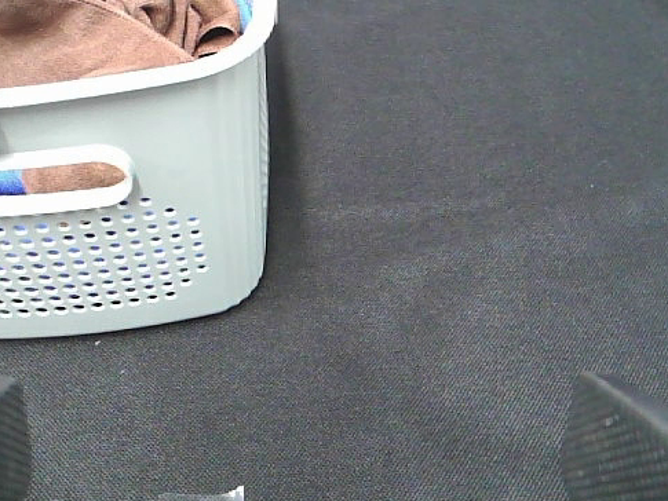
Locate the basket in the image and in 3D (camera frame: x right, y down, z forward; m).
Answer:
(135, 123), at (-0.083, -0.053, 0.279)

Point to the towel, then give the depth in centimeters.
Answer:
[79, 7], 44.5 centimeters

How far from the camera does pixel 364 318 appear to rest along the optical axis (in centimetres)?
42.6

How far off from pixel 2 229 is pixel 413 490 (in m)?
0.24

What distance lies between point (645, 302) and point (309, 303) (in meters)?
0.21

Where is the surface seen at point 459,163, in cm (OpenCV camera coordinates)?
(9.4, -6.6, 52.0)

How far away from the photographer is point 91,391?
0.39 metres

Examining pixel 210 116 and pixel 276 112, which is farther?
pixel 276 112

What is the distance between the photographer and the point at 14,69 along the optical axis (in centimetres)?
45.9

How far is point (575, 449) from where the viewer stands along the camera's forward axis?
12.2 centimetres

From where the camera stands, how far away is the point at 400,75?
0.59 metres

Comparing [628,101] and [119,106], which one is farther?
[628,101]

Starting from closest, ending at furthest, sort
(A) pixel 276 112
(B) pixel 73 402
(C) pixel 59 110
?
(C) pixel 59 110, (B) pixel 73 402, (A) pixel 276 112

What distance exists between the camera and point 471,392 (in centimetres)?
39.6

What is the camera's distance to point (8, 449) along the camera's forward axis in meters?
0.11

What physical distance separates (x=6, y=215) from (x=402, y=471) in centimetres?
23.6

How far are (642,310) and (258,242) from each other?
0.796 ft

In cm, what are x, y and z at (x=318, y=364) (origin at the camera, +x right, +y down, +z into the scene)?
(-0.9, 6.8, 40.4)

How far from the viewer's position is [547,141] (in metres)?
0.54
